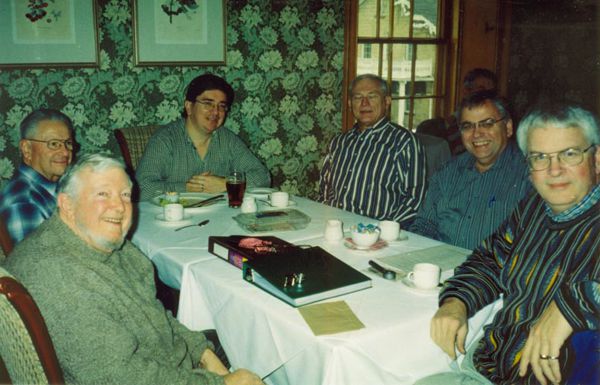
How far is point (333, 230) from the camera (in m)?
1.93
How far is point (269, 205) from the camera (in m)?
2.51
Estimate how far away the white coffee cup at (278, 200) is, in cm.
246.1
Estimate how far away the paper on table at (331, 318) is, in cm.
132.4
